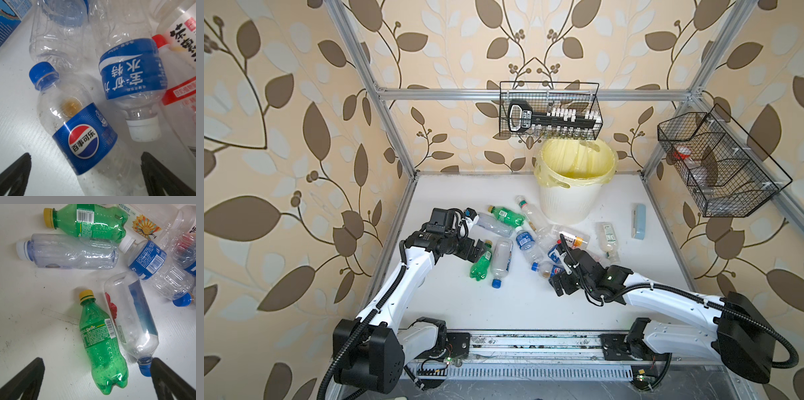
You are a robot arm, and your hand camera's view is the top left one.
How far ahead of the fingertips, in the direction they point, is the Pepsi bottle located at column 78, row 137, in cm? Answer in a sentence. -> Projected onto the approach axis, the distance from the fingertips to the Pepsi bottle located at column 78, row 137 comes to 1.0 cm.
